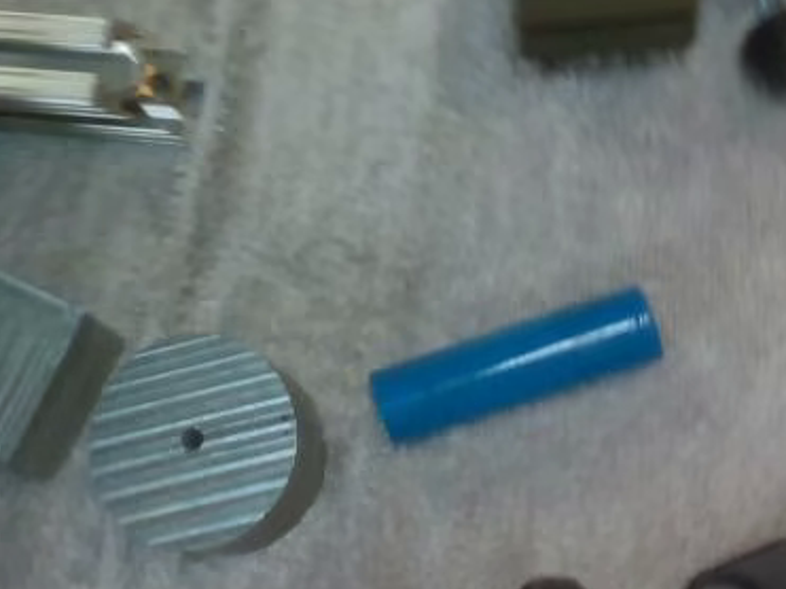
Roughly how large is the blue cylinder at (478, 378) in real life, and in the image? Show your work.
Physical size ≈ 6.1 cm
Edges: (380, 412), (653, 320)
Size in the image = sqrt((653 - 380)^2 + (412 - 320)^2) = 288 px
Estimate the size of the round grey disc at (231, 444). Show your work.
Physical size ≈ 5.0 cm
Edges: (90, 444), (320, 444)
Size in the image = 320 - 90 = 230 px
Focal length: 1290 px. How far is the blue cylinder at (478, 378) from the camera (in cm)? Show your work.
Distance = focal length * physical size / size in the image = 1290 * 6.1 / 288 = 27.3 cm
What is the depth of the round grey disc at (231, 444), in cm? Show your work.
Distance = focal length * physical size / size in the image = 1290 * 5.0 / 230 = 28.0 cm
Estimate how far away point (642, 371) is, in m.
0.28
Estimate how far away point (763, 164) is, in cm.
29.0
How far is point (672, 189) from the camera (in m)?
0.29
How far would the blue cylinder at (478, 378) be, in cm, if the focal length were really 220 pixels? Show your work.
Distance = focal length * physical size / size in the image = 220 * 6.1 / 288 = 4.7 cm
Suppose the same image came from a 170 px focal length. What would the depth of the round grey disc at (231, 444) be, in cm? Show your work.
Distance = focal length * physical size / size in the image = 170 * 5.0 / 230 = 3.7 cm
